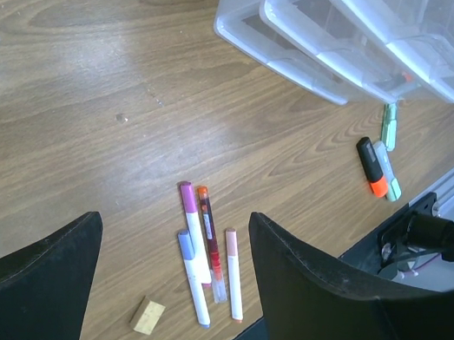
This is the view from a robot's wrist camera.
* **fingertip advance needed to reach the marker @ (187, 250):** 88 mm
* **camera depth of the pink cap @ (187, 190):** 343 mm
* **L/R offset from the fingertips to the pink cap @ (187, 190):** 5 mm right
